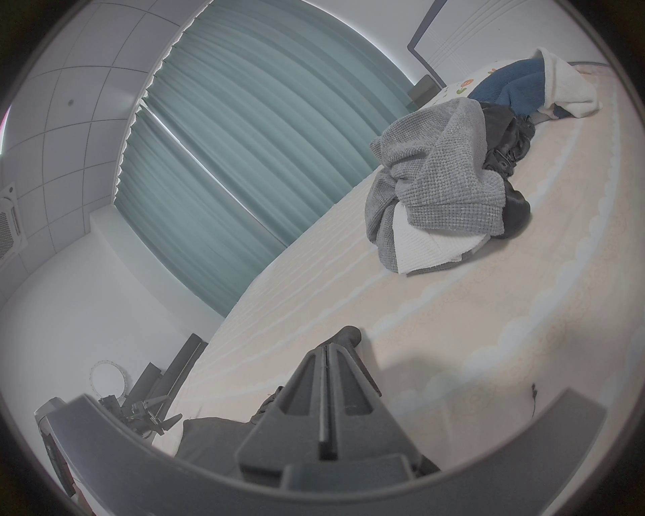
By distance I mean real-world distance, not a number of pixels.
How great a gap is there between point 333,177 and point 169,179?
1663mm

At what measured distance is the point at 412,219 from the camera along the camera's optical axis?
0.149 meters

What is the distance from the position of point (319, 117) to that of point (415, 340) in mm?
1456

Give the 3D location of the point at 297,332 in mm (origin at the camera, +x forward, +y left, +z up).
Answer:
(283, 42, -127)

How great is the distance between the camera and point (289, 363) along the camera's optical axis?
0.750ft

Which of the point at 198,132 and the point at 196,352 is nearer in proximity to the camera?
the point at 198,132

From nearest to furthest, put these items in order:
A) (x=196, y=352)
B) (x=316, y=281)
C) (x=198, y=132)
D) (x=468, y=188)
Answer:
(x=468, y=188) → (x=316, y=281) → (x=198, y=132) → (x=196, y=352)

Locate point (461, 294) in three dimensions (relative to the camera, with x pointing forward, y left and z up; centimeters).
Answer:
(12.1, -11.7, -3.1)

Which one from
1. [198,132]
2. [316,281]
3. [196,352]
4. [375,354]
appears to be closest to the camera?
[375,354]

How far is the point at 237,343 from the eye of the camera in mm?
490

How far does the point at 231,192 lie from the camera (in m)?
1.392

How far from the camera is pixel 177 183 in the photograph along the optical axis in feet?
4.430

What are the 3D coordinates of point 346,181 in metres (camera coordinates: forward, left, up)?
(1.273, -0.187, 0.594)

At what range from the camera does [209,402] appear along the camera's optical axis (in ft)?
1.019

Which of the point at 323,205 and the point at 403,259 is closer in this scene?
the point at 403,259

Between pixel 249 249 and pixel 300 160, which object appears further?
pixel 249 249

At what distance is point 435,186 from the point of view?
0.387 ft

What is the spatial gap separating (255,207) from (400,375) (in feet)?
5.173

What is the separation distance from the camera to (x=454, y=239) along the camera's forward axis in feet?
0.418

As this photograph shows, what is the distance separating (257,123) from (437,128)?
4.784ft

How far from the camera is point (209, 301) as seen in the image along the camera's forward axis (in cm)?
209.4

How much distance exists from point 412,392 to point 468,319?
2.65 inches

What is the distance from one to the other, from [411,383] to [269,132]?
155.5cm
